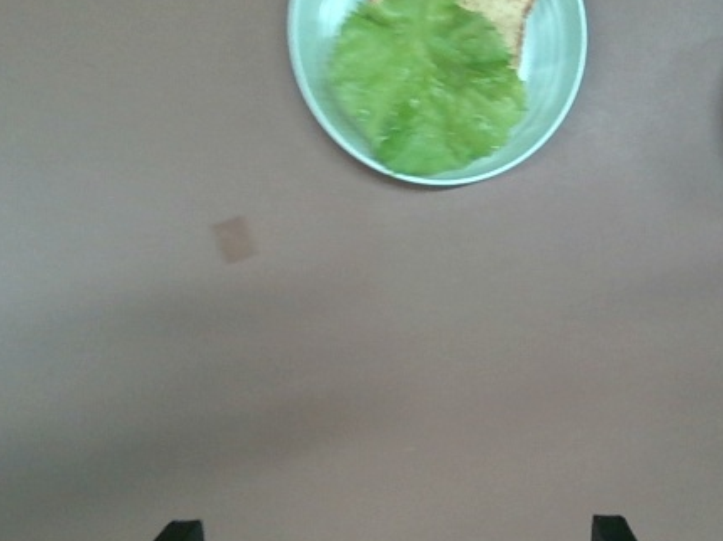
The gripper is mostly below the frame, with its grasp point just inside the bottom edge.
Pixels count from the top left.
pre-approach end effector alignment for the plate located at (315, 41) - 7.5cm to the left; 20.1cm up
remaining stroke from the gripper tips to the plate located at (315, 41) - 29.0cm
